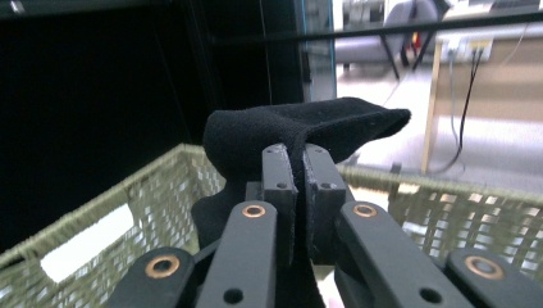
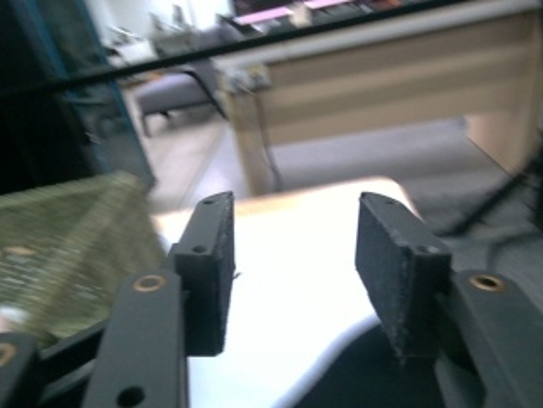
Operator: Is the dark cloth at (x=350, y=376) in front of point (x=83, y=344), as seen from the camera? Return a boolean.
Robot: False
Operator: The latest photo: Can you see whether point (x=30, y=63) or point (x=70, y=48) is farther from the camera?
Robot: Point (x=70, y=48)
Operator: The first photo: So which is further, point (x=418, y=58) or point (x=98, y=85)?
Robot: Point (x=418, y=58)
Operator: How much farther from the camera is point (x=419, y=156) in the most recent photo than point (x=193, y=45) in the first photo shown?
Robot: 0.58 m
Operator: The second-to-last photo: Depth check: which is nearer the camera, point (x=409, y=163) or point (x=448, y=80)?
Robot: Point (x=448, y=80)
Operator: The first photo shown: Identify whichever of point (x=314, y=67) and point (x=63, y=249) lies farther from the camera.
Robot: Point (x=314, y=67)
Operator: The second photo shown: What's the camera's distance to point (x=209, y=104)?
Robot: About 3.55 m
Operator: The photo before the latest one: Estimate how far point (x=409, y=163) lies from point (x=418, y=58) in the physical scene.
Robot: About 2.19 m
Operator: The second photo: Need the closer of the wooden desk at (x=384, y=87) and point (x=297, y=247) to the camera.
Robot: Point (x=297, y=247)
